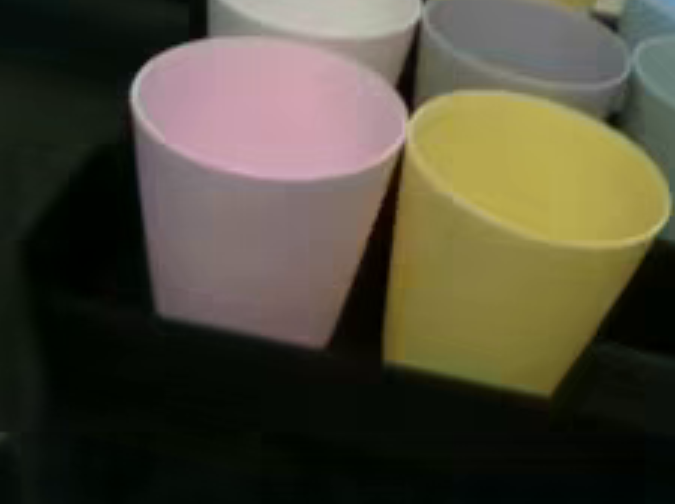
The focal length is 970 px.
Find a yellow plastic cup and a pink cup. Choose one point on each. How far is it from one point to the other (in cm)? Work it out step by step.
Yellow plastic cup: at (535, 247), depth ~ 26.2 cm
Pink cup: at (268, 118), depth ~ 31.5 cm
Offset across the image ~ 9.0 cm
Depth offset = 31.5 - 26.2 = 5.3 cm
Distance = sqrt(offset across the image**2 + depth offset**2) = sqrt(9.0**2 + 5.3**2) = 10.4 cm
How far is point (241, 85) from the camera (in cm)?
30.8
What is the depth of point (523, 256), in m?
0.265
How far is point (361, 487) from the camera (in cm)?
28.7
